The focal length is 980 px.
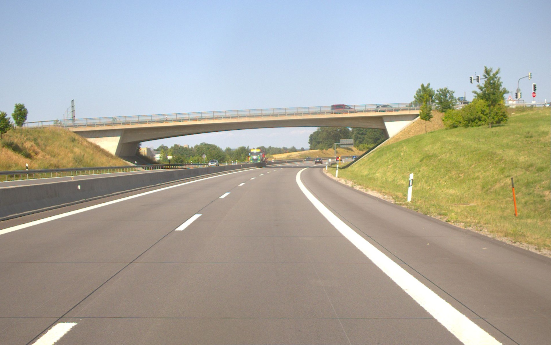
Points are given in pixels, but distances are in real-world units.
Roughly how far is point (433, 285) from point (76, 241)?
8.08m

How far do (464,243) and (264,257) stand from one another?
14.8 ft

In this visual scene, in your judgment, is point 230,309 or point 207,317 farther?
point 230,309

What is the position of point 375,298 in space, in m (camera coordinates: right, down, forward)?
(1.11, 1.40, 10.72)

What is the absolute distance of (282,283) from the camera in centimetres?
1188

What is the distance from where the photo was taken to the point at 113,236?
1892 centimetres

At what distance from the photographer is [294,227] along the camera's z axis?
21.2m

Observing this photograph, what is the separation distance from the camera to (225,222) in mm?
23034

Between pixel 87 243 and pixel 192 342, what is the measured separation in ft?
30.9

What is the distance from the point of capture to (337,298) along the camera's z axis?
10.6 metres

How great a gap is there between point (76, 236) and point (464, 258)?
296 inches

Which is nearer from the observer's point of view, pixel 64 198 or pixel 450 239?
pixel 450 239

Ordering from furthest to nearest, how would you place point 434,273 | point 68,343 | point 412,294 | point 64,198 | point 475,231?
point 64,198 → point 475,231 → point 434,273 → point 412,294 → point 68,343

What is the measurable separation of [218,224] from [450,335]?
539 inches

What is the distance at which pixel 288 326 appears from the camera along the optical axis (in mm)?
8820

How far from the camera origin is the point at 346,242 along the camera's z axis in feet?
58.2

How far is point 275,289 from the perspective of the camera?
11315 millimetres

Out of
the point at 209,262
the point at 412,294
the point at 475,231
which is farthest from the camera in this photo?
the point at 475,231

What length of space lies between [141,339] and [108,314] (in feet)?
4.30

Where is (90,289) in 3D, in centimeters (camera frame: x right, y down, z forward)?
(-211, 137, 1128)

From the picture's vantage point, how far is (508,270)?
44.1 feet

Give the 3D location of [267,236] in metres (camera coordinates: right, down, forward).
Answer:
(-0.11, 1.30, 19.00)

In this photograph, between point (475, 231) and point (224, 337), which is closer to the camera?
point (224, 337)
